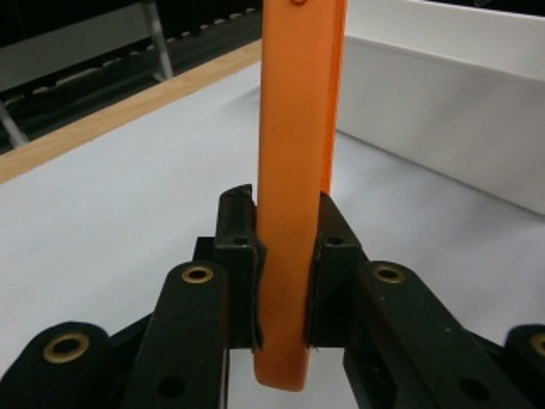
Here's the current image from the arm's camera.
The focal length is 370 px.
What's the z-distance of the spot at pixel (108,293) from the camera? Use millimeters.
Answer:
Around 242 millimeters.
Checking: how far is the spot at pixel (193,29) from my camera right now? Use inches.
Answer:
Looks like 89.5 inches.
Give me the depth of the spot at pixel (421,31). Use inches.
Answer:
The camera is 13.8 inches from the spot at pixel (421,31).
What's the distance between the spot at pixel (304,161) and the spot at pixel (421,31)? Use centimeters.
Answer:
33.5 centimeters
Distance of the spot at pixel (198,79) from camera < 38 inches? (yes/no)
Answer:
yes
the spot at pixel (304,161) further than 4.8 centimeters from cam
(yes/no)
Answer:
yes
